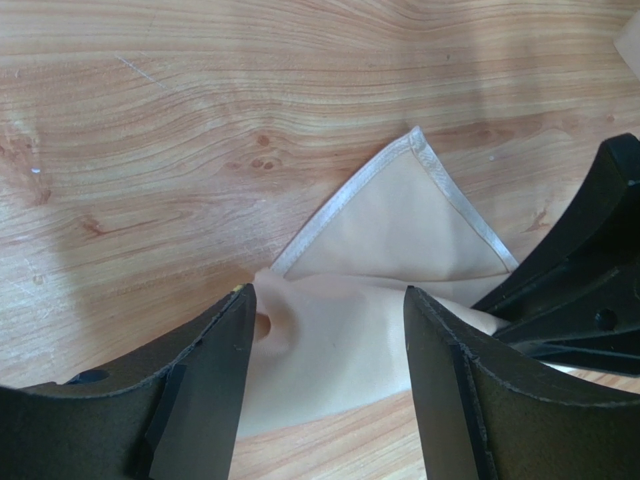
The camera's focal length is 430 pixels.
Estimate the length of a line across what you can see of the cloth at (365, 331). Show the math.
Actual span ≈ 8.7 cm
Edges: (296, 236), (407, 389)
Apparent span = √((407 - 296)² + (389 - 236)²) = 189 px
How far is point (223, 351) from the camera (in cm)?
10.5
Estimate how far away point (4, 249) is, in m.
0.151
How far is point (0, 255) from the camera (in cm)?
15.0
